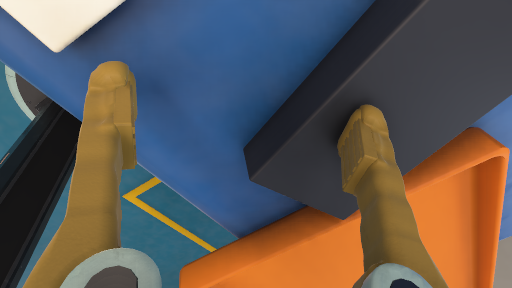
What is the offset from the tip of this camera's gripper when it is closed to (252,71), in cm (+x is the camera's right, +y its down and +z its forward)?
(0.2, -2.2, 1.4)

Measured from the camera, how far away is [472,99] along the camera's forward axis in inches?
5.82

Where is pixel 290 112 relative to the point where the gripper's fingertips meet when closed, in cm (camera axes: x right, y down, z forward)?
(2.3, -0.1, 1.8)

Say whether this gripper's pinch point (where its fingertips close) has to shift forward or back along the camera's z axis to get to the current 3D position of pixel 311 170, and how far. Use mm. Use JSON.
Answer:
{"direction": "forward", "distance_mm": 27}

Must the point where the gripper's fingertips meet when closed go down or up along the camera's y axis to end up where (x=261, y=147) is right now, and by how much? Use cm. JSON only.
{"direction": "down", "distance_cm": 1.9}

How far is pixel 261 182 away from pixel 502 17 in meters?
0.137

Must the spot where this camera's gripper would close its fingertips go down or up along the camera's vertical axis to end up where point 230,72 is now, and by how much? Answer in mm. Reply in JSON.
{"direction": "up", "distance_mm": 21}

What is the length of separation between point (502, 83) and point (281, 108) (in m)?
0.116

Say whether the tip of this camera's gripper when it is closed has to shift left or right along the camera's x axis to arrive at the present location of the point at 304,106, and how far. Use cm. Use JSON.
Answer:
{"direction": "right", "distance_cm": 3.0}

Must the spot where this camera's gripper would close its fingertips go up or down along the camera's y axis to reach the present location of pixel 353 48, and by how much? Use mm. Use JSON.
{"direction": "up", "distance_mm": 29}

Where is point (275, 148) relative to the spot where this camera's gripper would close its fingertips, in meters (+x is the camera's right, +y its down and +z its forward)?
(0.015, 0.019, 0.015)

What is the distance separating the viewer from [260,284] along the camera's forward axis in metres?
0.302

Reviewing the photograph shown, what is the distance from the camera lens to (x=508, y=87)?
0.147 m

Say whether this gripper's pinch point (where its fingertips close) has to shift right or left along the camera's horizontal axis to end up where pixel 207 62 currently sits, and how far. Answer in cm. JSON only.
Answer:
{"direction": "left", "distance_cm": 2.1}

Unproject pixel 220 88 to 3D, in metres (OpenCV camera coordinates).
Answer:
(-0.020, -0.031, 0.151)

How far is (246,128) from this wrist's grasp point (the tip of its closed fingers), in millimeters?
38

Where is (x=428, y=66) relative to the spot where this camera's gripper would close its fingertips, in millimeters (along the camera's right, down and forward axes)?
(86, -20, -5)

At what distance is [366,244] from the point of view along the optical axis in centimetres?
9.2

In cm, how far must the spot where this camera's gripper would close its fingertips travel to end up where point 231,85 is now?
2.5

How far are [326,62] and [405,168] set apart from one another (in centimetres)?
8.8
